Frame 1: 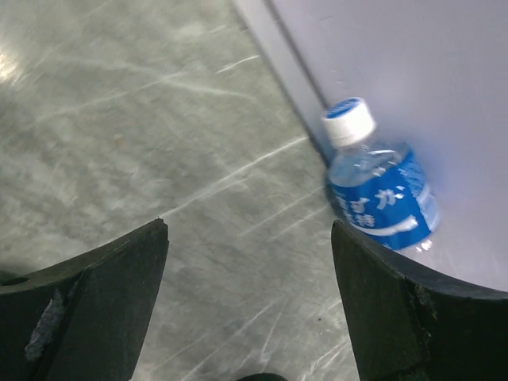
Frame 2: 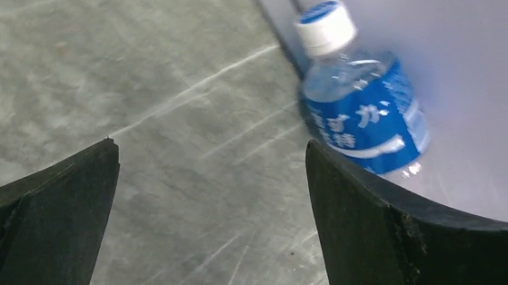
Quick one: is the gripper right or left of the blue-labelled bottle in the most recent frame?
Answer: Left.
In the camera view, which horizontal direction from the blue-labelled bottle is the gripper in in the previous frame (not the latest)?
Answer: Left.
